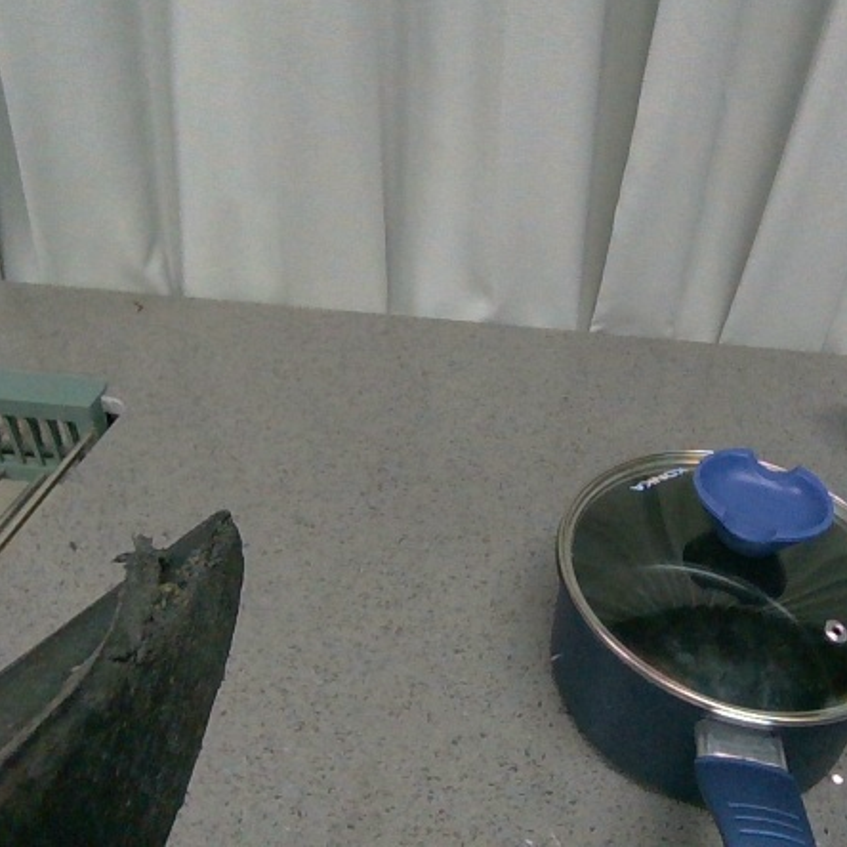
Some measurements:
The end effector reaches the pot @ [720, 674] with its fingertips after moving 0.087m to the right, 0.186m down and 0.135m forward.
